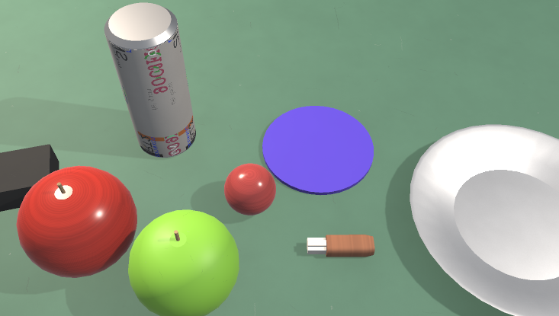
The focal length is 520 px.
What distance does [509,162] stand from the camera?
467mm

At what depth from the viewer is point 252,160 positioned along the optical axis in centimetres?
47.2

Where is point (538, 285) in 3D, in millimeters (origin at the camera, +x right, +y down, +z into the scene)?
(200, 99, 394)

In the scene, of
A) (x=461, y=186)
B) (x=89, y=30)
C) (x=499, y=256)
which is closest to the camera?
(x=499, y=256)

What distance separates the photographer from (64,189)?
356 millimetres

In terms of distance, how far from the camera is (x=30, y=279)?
15.71 inches

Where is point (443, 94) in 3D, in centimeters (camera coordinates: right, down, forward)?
(17.0, -6.6, 52.9)

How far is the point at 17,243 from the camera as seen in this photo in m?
0.417

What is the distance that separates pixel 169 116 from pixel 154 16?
8.3cm

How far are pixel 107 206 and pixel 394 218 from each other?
0.230 metres

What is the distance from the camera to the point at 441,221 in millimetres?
424

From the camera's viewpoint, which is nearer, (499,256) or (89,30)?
(499,256)

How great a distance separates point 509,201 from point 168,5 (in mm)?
431

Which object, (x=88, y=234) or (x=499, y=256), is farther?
(x=499, y=256)

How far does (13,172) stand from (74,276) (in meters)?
0.118

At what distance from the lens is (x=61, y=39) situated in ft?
1.872

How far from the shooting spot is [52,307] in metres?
0.386
